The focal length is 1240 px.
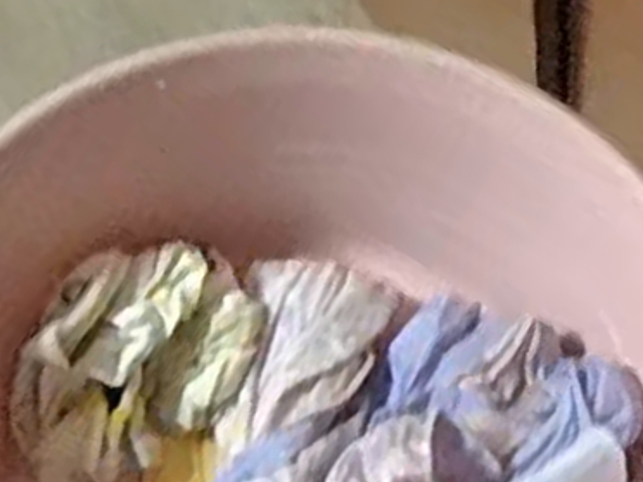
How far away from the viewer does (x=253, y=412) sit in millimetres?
560

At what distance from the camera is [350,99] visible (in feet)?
1.838

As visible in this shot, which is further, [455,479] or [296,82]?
[296,82]

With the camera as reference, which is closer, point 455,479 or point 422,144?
point 455,479

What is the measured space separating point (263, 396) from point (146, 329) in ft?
0.200

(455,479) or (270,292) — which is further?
(270,292)

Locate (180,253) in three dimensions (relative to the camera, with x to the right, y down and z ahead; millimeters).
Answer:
(-65, 6, 576)

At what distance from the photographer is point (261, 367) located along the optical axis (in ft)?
1.873

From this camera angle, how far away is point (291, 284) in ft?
1.958

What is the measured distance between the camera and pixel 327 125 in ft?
1.868

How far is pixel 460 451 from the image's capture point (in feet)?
1.637

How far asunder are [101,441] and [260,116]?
6.40 inches

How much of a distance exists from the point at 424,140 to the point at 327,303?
0.290 ft

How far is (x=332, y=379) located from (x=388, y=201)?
9.3cm

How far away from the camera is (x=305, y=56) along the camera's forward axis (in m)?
0.545

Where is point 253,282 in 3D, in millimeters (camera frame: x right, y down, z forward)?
(-33, 20, 599)

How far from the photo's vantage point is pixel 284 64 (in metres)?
0.546

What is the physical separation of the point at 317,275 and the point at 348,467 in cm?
13.5

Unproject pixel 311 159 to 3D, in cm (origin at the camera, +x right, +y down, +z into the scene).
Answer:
(-0.4, -3.8, 58.3)

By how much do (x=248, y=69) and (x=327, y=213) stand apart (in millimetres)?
93

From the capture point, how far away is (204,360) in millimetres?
573
